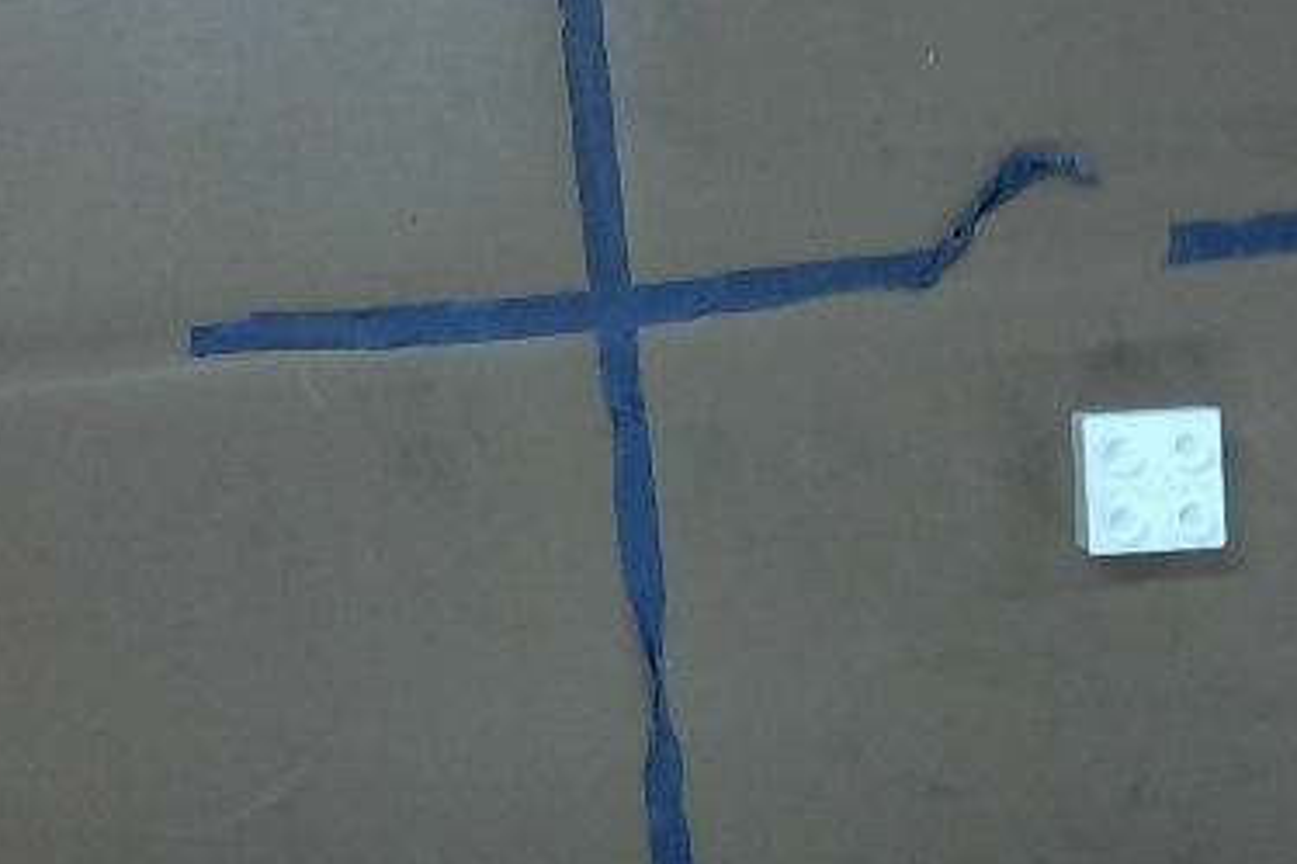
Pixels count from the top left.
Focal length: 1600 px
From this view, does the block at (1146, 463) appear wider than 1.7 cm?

Yes

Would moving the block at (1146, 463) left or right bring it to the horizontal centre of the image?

Left

